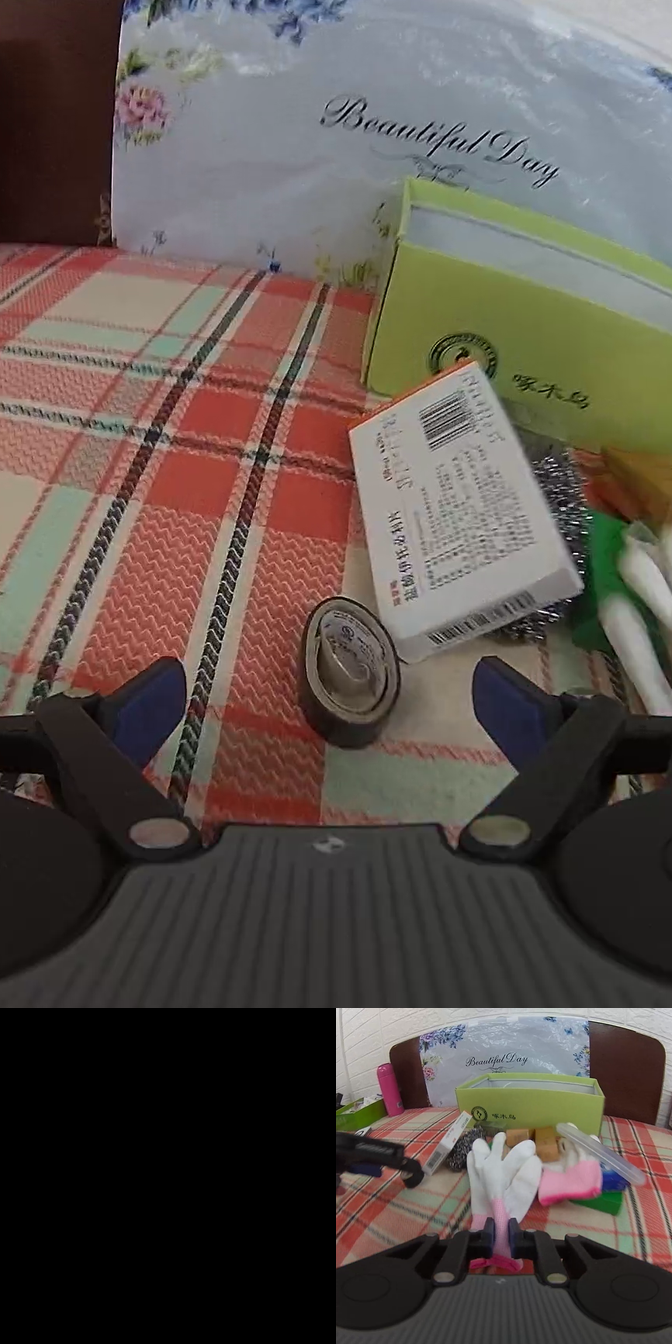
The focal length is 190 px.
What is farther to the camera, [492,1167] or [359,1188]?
[359,1188]

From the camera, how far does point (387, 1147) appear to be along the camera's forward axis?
15.2 centimetres

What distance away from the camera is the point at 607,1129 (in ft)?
1.158

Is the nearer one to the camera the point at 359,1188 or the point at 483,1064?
the point at 359,1188

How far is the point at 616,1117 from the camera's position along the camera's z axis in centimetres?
42.0

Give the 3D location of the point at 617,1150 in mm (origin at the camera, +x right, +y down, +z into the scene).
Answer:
(201, -45, 297)

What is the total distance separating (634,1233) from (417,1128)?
1.530ft

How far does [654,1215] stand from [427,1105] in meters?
0.664

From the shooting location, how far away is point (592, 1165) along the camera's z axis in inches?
7.61

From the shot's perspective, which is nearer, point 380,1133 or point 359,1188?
point 359,1188

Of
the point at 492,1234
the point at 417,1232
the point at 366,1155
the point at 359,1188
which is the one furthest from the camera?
the point at 359,1188

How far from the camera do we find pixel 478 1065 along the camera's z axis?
456 millimetres

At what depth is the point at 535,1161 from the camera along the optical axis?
0.180 metres

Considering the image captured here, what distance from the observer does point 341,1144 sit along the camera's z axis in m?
0.113

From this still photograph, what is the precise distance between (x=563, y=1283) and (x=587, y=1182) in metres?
0.144

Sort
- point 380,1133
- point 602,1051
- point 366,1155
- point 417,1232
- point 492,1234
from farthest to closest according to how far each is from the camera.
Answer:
1. point 380,1133
2. point 602,1051
3. point 417,1232
4. point 366,1155
5. point 492,1234

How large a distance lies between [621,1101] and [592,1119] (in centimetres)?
20.5

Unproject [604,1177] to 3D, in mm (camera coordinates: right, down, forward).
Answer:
(109, 2, 188)

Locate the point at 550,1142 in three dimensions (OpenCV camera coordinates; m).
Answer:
(0.070, -0.050, 0.278)

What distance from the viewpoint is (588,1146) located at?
0.214 metres

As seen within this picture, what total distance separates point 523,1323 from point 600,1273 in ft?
0.111

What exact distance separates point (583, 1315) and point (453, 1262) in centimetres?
4.9

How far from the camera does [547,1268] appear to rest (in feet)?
0.205
